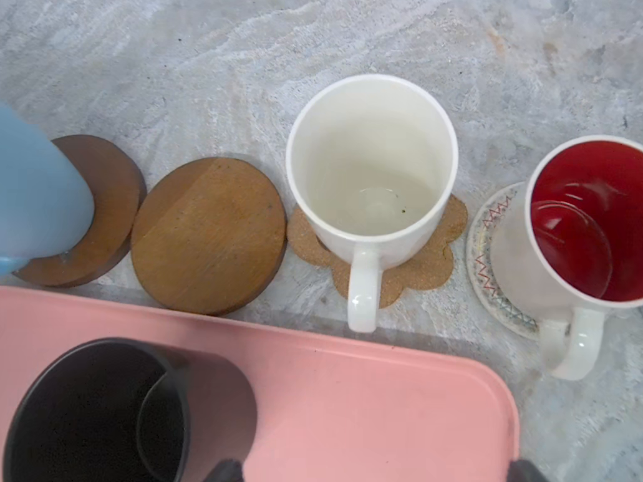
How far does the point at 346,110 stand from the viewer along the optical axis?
22.1cm

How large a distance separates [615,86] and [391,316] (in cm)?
24.2

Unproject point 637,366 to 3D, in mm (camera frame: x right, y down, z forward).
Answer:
(204, 76, 246)

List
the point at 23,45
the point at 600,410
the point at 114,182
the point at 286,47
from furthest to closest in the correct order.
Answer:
the point at 23,45 → the point at 286,47 → the point at 114,182 → the point at 600,410

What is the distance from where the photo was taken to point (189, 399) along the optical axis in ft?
0.627

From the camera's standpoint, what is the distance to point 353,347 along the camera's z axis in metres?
0.272

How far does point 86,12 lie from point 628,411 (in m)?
0.511

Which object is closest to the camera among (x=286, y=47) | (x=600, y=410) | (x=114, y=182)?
(x=600, y=410)

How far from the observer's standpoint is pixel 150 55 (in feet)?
1.224

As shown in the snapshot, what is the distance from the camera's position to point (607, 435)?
239 mm

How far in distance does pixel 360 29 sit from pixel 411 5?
0.049 m

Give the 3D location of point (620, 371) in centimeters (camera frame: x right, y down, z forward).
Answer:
(19.2, 7.9, 24.7)

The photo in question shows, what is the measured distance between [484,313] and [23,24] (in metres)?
0.447

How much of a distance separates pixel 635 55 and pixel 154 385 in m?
0.418

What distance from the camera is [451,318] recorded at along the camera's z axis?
0.275m

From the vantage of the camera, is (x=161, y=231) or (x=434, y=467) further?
(x=161, y=231)

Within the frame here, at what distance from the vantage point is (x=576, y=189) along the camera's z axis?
0.796ft

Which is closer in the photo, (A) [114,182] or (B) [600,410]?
(B) [600,410]

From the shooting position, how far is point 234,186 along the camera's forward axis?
0.314 metres

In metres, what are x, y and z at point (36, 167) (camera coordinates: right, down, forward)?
(-0.161, -0.040, 0.265)

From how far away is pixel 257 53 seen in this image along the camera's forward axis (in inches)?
14.10

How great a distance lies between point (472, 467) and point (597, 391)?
0.304ft

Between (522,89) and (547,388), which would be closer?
(547,388)
